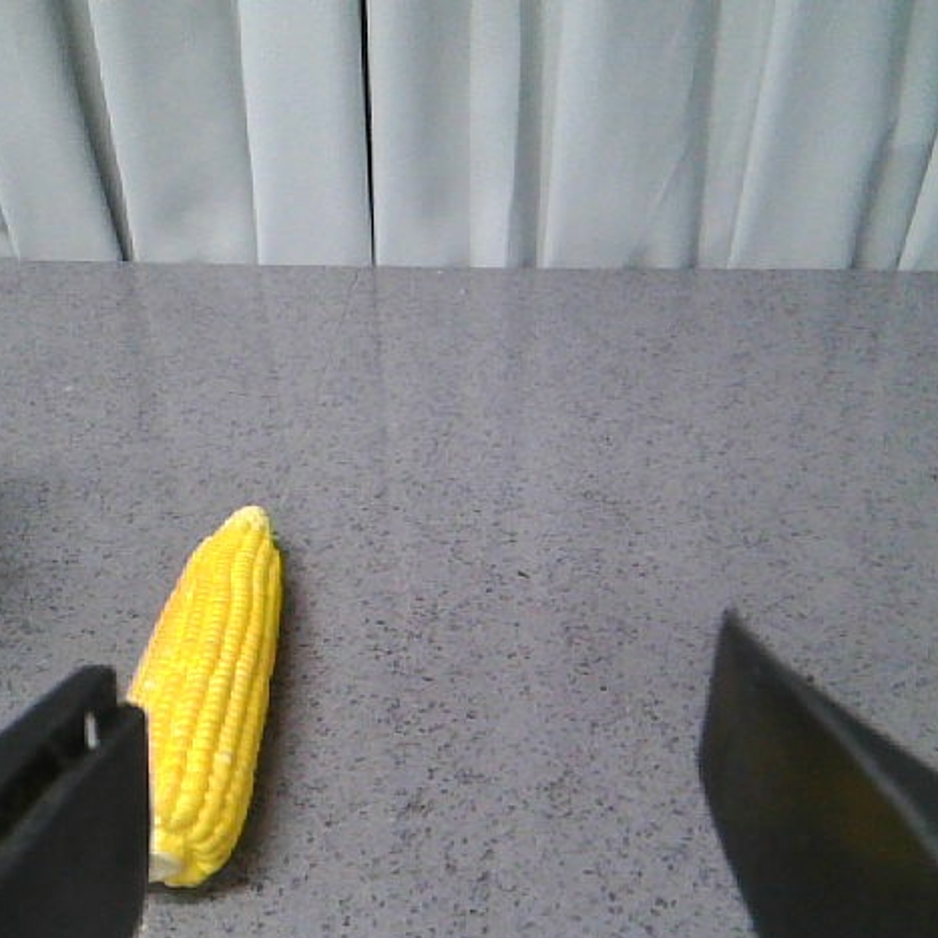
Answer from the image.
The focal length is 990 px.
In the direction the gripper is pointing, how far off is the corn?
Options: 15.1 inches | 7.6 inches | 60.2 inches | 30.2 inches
7.6 inches
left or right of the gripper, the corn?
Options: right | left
left
